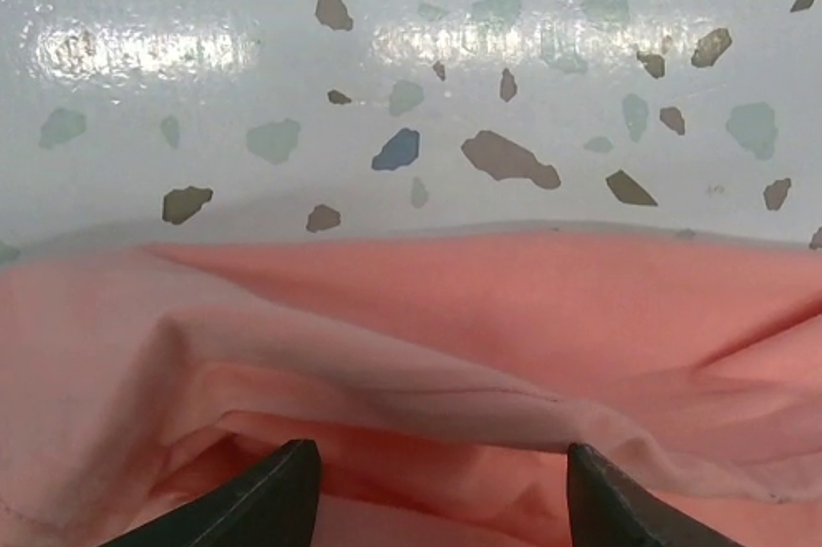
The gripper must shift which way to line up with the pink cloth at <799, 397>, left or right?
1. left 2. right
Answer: 2
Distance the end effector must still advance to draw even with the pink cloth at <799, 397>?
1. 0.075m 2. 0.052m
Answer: 2
